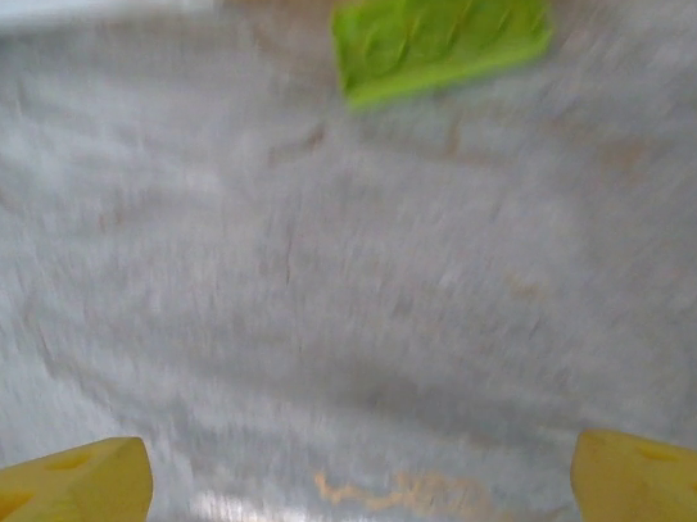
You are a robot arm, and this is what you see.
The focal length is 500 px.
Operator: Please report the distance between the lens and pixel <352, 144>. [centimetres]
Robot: Close to 17 cm.
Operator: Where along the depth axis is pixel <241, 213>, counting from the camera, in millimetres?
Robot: Close to 180 mm.
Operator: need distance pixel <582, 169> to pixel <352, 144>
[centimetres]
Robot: Looks like 7 cm.
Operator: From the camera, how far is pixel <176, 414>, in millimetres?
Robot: Depth: 178 mm.
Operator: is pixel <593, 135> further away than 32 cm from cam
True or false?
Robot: False.
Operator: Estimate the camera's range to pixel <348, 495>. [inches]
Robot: It's about 6 in away.
